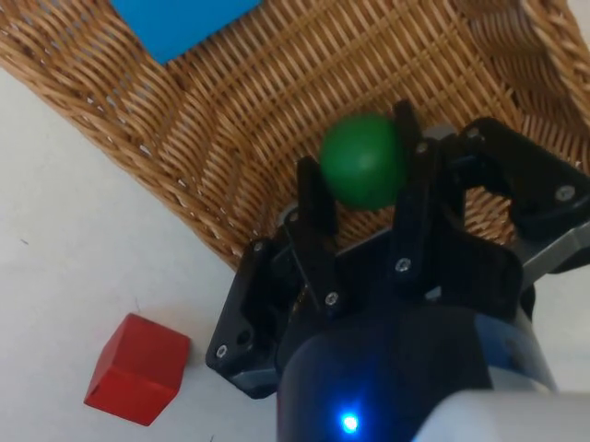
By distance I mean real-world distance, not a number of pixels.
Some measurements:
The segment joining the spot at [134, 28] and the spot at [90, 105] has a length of 0.048 m.
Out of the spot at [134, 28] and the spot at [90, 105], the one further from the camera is the spot at [90, 105].
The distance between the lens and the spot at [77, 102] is 0.241 m.
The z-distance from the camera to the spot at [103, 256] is 0.373 m.
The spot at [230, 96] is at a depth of 0.290 m.
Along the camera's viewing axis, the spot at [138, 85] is 0.265 m out.
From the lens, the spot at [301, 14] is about 0.263 m away.
